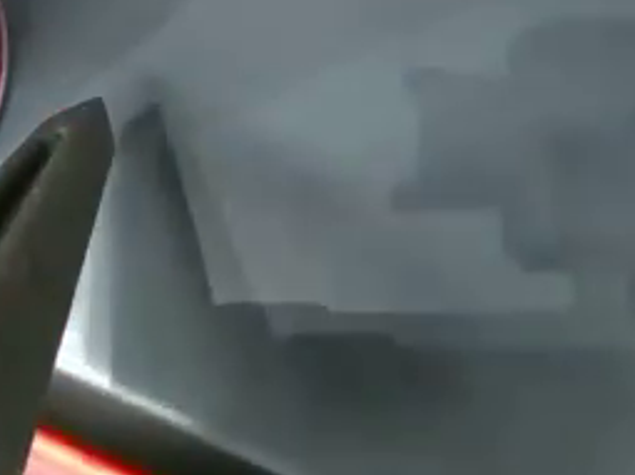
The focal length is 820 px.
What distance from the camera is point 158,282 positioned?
14.2cm

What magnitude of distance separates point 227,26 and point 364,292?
55 mm

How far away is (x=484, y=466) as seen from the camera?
0.445 ft

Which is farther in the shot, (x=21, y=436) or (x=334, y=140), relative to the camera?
(x=334, y=140)

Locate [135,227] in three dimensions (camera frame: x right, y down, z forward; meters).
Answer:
(-0.031, -0.002, 0.144)

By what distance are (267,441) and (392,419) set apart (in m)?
0.021

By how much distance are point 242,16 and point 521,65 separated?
5.3 centimetres

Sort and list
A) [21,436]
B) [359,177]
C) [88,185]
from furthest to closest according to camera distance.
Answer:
[359,177], [88,185], [21,436]

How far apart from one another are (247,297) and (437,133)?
0.044 meters

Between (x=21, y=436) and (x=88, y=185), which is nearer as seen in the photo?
(x=21, y=436)

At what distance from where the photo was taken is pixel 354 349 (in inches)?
5.49

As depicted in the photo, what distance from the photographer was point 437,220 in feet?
0.469

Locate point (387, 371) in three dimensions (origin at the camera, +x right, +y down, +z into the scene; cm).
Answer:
(1.2, 2.2, 13.9)

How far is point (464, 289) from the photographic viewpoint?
0.462 ft

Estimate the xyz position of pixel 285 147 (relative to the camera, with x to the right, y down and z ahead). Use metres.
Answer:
(-0.005, -0.016, 0.145)

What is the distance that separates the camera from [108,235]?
14.4 cm

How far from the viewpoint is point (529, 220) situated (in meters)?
0.143

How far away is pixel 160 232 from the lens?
0.471 feet

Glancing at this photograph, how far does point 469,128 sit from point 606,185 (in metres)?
0.026

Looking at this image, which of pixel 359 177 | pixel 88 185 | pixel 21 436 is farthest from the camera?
pixel 359 177

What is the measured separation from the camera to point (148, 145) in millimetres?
147

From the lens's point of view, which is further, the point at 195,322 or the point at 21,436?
the point at 195,322

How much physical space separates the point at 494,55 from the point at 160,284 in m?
0.073
